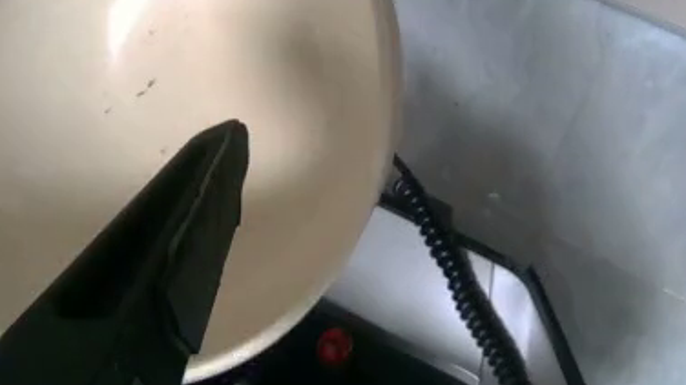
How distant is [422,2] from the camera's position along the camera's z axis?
0.705m

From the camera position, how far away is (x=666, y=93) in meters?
0.623

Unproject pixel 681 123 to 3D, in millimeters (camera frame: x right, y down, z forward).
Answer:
(383, -78, 623)

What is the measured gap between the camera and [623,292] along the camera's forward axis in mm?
660

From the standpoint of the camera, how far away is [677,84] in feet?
2.027

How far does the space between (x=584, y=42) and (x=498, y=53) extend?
100 millimetres

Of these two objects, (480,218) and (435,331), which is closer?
(435,331)

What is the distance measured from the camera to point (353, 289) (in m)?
0.506

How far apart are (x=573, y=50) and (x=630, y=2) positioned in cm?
10.8

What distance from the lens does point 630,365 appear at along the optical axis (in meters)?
0.665

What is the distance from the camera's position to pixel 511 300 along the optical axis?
1.506 ft

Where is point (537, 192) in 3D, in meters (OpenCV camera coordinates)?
(0.230, 0.001, 0.682)

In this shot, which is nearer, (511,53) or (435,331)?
(435,331)

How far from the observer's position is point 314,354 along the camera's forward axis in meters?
0.525

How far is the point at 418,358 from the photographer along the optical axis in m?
0.493

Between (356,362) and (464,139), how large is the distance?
0.310 m

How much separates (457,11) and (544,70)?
12.6cm

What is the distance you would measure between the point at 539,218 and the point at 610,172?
9.8 centimetres

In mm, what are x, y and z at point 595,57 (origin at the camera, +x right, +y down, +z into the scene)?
(290, -155, 644)

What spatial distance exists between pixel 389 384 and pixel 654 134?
1.330ft

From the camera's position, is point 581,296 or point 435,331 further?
point 581,296
